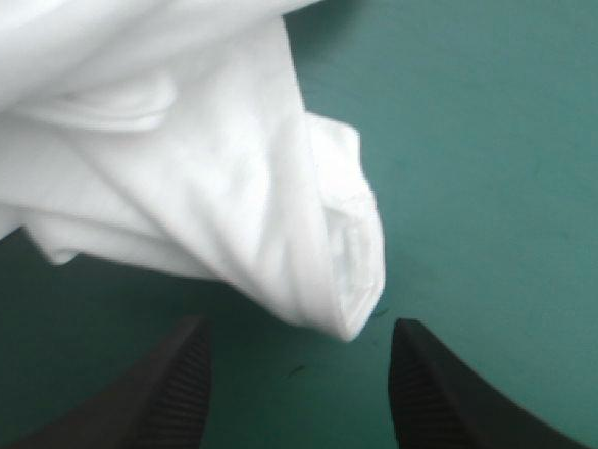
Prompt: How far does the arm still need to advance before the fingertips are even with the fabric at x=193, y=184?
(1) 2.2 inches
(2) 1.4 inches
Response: (2)

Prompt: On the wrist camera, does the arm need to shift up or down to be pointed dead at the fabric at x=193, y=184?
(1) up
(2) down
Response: (1)

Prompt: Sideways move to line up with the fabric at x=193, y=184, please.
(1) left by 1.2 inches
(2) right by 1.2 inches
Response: (1)

